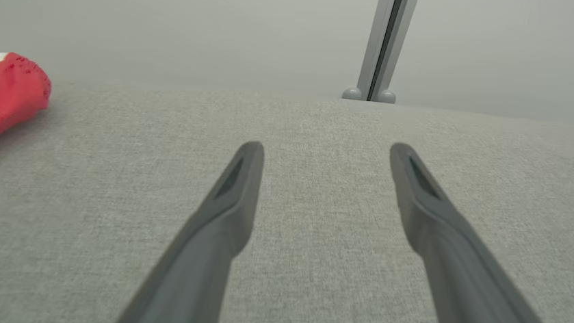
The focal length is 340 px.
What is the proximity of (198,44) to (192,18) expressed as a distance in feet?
0.15

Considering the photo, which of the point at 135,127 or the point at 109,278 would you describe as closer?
the point at 109,278

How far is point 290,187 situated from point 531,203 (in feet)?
0.62

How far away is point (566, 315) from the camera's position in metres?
0.17

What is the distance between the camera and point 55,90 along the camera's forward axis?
0.32 meters

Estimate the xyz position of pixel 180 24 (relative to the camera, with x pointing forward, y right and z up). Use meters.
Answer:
(0.576, -0.179, 0.234)

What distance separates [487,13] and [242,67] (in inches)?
18.64

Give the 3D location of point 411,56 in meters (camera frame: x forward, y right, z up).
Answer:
(0.619, 0.245, 0.208)

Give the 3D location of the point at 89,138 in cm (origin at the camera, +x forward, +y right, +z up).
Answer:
(26.4, -14.3, 1.8)

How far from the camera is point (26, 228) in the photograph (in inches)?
7.84

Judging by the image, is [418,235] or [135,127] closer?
[418,235]

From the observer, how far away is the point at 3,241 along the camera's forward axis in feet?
0.63

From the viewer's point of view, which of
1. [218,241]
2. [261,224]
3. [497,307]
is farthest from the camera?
[261,224]

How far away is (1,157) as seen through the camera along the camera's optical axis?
0.796 feet

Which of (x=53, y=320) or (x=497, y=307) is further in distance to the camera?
(x=53, y=320)

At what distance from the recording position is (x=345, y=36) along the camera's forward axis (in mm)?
589

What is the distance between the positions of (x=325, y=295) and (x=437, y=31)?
0.58 m

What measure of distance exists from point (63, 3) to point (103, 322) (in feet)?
1.89

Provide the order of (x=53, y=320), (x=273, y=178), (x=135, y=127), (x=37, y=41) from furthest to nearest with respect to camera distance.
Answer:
(x=37, y=41), (x=135, y=127), (x=273, y=178), (x=53, y=320)

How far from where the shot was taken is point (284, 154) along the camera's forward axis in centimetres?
26.4

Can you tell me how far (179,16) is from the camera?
0.57 meters

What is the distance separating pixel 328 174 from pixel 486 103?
2.015 ft

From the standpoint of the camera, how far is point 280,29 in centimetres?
58.1
